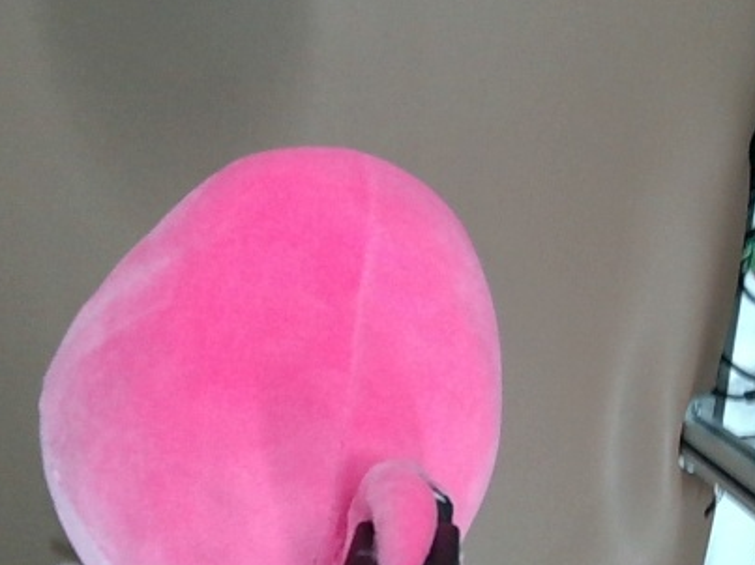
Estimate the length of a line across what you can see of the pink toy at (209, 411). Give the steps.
Real size ~ 12.3 cm
Edges: (51, 366), (483, 491)
Apparent size = sqrt((483 - 51)**2 + (491 - 366)**2) = 450 px
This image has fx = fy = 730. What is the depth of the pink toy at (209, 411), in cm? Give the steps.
Depth = focal length * real size / apparent size = 730 * 12.3 / 450 = 20.0 cm
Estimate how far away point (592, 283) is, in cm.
66.7
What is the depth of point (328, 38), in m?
0.549
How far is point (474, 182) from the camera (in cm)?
61.1
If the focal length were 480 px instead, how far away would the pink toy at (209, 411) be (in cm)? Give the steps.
Depth = focal length * real size / apparent size = 480 * 12.3 / 450 = 13.1 cm
